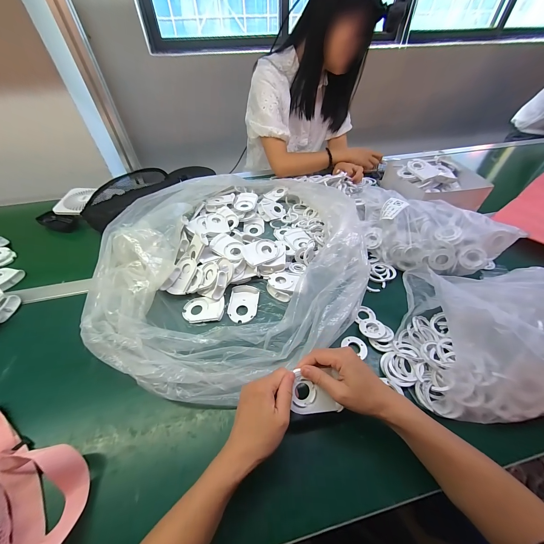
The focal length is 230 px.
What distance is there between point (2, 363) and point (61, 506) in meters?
0.290

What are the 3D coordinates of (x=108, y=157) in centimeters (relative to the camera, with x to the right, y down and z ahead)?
(-73.1, -51.3, 104.7)

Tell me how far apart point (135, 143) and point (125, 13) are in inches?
21.42

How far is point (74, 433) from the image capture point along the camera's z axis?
336 millimetres

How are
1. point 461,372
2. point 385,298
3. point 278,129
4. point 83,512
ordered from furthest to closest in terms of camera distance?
1. point 278,129
2. point 385,298
3. point 461,372
4. point 83,512

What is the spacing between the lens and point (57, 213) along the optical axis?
26.69 inches

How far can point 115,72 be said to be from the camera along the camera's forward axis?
1.190 m

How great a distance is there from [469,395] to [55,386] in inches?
25.16

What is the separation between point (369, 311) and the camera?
468 mm

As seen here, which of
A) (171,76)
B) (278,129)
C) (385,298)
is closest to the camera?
(385,298)

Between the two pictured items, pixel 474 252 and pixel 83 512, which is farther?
pixel 474 252

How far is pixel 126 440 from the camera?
1.086 feet

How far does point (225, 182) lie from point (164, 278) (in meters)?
0.361

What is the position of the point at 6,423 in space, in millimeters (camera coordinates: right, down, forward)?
(-386, 221, 342)

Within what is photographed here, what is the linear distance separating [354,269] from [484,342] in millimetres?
220

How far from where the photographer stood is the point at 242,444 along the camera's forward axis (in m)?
0.268

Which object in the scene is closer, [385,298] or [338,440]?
[338,440]

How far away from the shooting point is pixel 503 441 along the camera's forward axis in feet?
1.100

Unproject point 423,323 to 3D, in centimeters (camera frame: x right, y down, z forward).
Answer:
(28.0, 9.5, 43.4)

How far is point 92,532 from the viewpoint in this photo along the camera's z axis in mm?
271

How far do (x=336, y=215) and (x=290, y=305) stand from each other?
0.841ft

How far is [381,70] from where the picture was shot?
1967 mm

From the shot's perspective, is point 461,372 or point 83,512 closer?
point 83,512
